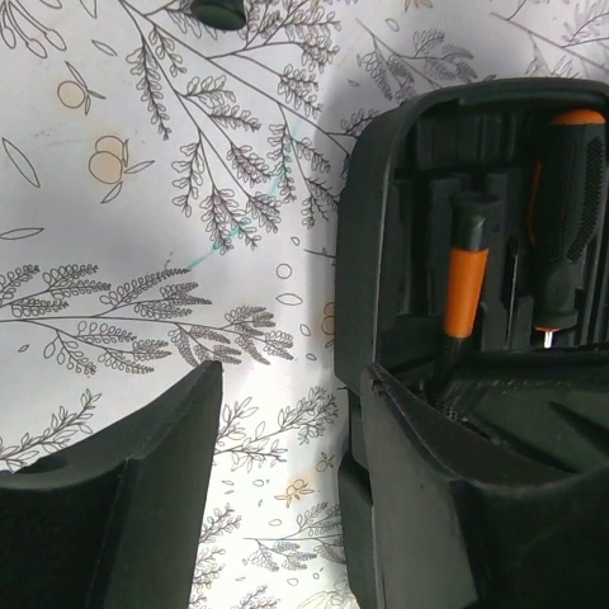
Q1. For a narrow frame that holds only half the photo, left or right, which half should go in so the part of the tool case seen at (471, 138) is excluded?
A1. left

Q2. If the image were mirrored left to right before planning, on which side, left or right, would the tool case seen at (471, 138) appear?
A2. left

